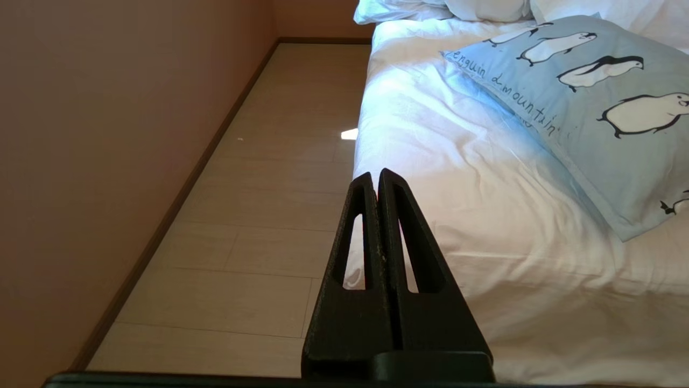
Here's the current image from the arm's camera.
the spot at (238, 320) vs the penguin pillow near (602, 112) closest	the penguin pillow near (602, 112)
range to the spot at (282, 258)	1182 mm
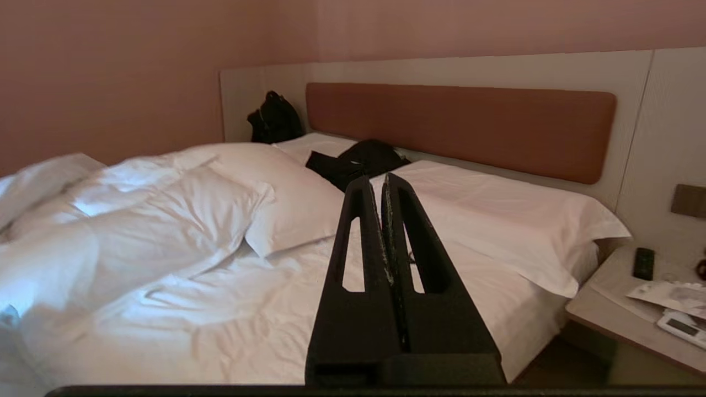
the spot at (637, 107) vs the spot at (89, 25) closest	the spot at (637, 107)
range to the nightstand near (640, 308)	879 mm
